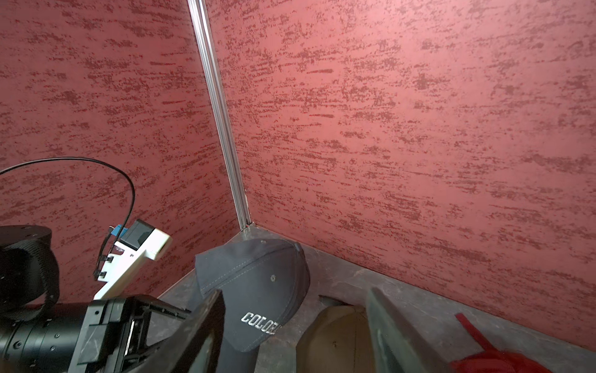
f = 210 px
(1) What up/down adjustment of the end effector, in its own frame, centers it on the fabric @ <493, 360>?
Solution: 252 millimeters down
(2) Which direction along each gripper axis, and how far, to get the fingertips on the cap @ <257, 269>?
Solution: 58 millimeters left, 149 millimeters down and 154 millimeters forward
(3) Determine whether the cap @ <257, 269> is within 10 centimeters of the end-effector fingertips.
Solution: No
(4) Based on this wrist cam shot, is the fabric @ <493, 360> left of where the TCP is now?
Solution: No
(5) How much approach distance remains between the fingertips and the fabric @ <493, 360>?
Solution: 100 millimeters
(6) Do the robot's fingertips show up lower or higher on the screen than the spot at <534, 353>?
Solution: Higher
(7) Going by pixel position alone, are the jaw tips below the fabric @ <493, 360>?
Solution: No
